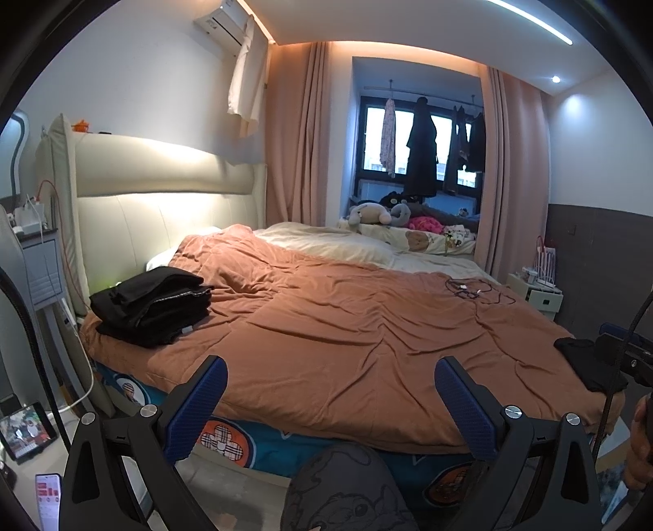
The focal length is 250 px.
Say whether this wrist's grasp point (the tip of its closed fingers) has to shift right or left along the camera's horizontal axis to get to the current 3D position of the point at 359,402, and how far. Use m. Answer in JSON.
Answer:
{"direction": "right", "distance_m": 0.051}

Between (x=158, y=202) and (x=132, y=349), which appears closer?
(x=132, y=349)

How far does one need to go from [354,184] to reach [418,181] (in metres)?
0.862

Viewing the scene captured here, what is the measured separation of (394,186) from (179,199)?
2238 mm

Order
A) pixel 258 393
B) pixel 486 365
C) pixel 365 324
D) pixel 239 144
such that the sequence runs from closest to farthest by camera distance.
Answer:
pixel 258 393 → pixel 486 365 → pixel 365 324 → pixel 239 144

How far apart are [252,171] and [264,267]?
117.9 centimetres

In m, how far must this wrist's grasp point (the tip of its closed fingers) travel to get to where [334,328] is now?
0.497

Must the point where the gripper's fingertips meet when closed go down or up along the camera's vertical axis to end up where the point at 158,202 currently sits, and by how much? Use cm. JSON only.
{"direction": "up", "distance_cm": 40.7}

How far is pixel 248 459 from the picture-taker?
392 millimetres

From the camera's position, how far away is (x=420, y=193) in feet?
7.225

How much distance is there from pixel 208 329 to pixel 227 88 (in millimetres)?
1797

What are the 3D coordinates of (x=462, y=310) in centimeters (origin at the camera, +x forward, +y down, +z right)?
(79.0, 9.0, 47.6)

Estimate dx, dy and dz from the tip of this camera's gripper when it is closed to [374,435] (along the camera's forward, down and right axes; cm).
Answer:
(20.3, 19.7, 7.4)

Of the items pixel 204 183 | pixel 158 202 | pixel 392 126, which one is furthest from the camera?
pixel 392 126

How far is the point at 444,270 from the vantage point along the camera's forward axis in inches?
54.13

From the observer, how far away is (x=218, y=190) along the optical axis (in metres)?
1.417

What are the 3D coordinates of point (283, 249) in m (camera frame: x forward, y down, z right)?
(1.322, -0.187, -0.229)

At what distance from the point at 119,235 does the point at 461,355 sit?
1173 mm

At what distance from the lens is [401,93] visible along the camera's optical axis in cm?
203.5

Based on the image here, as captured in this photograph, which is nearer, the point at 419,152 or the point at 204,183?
the point at 204,183

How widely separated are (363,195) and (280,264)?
1.963 m

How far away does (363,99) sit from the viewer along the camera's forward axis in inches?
92.41

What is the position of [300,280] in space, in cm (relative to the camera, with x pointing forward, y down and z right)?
(96.8, -1.7, -10.0)

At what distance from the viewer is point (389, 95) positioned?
2120 millimetres

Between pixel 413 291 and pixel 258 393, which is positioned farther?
pixel 413 291

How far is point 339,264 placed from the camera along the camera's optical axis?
1.244 m

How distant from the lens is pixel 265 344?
518mm
